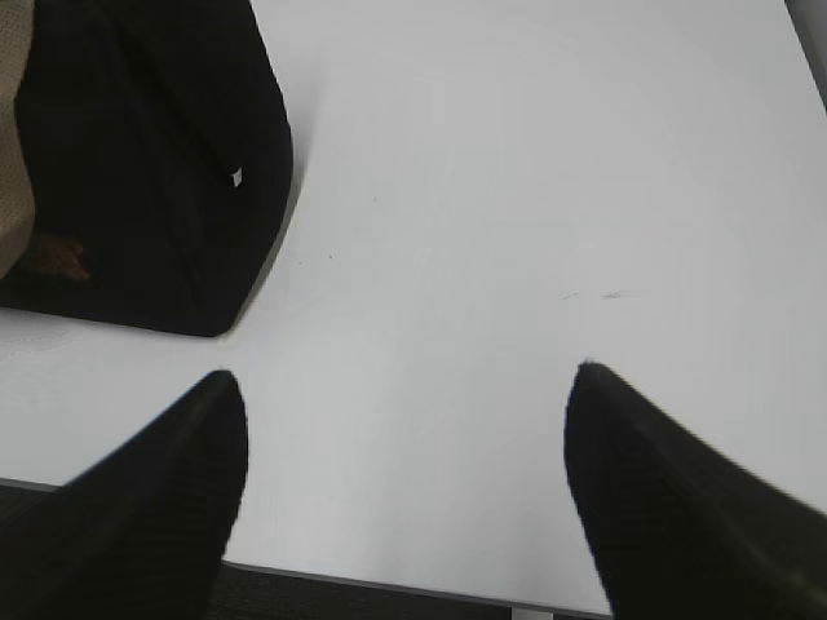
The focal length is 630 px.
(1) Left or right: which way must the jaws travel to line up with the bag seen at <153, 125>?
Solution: Left.
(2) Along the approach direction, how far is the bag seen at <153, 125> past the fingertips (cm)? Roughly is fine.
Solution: About 19 cm.
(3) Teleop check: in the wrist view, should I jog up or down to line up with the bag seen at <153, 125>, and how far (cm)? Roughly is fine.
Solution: 2 cm up.
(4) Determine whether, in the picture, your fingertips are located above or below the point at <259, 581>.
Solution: Above.
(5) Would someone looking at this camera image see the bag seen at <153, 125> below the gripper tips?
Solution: No.
